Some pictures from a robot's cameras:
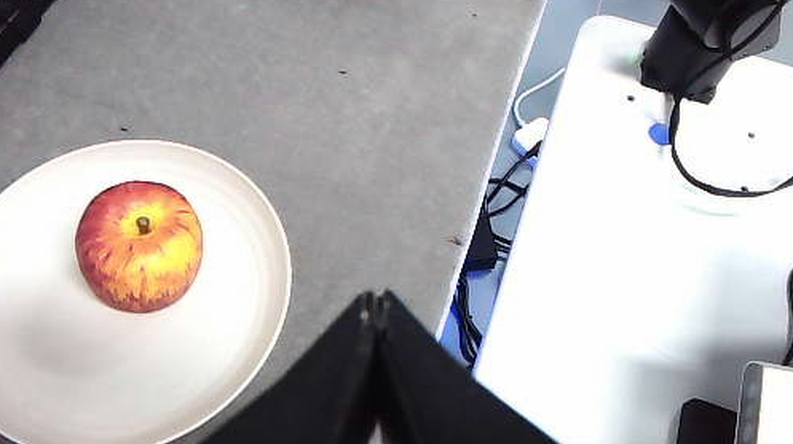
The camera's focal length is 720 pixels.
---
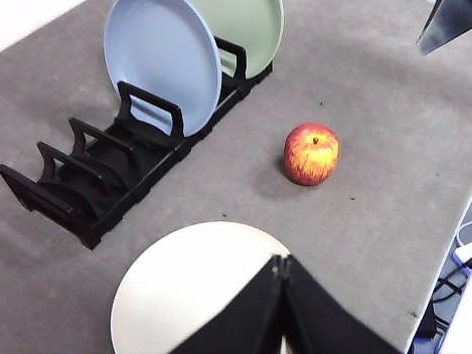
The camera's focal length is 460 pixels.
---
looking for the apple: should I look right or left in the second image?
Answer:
Right
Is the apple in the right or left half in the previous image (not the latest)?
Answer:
Left
